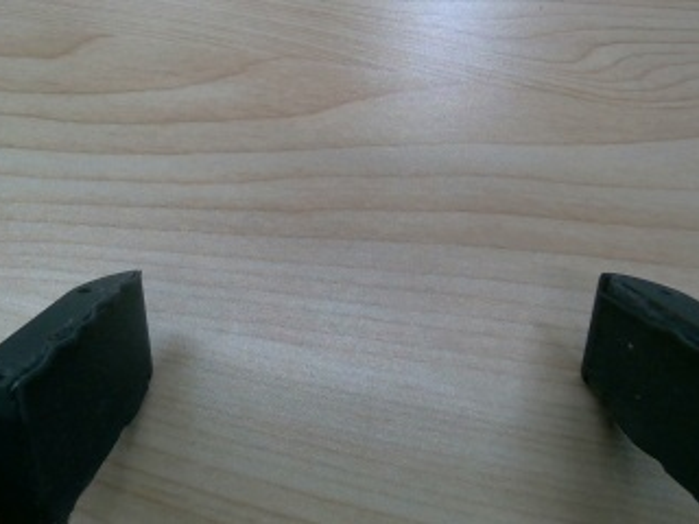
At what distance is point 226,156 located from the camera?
12.3 centimetres

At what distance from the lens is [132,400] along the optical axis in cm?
8.4

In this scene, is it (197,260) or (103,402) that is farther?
(197,260)

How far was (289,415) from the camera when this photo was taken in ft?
0.310

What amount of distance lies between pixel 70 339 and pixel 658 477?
0.347 feet

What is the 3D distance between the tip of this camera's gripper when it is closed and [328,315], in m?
0.012

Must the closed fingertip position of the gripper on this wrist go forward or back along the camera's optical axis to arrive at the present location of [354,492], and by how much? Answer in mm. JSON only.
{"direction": "back", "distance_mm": 24}

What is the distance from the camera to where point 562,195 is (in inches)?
4.82

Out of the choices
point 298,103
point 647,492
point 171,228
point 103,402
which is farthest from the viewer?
point 298,103

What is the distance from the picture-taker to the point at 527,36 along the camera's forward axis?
0.492 ft

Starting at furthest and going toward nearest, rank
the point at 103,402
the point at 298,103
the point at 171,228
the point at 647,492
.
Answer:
1. the point at 298,103
2. the point at 171,228
3. the point at 647,492
4. the point at 103,402

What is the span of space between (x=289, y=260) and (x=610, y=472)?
0.255 ft

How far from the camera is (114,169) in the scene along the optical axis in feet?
0.393

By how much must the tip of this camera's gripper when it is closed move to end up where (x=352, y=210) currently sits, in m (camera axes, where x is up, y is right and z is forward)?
(0.019, -0.003, 0.005)

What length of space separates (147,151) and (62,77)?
41 millimetres

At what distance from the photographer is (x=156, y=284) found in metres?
0.106

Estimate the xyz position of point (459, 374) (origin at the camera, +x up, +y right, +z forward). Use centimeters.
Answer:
(-2.3, 2.3, 10.0)

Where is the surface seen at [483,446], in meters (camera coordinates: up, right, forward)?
(-0.036, 0.026, 0.094)

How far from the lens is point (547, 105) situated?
0.137 meters

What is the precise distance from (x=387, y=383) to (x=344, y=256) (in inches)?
1.21

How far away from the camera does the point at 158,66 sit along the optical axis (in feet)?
0.451

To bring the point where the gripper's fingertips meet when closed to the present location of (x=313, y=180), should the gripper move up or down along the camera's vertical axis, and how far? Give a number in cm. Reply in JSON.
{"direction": "up", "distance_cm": 2.7}

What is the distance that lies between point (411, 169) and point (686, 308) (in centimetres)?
6.9

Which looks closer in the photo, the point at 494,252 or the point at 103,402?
the point at 103,402

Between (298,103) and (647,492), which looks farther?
(298,103)

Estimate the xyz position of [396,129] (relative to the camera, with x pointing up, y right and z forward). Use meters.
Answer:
(0.036, 0.013, 0.130)
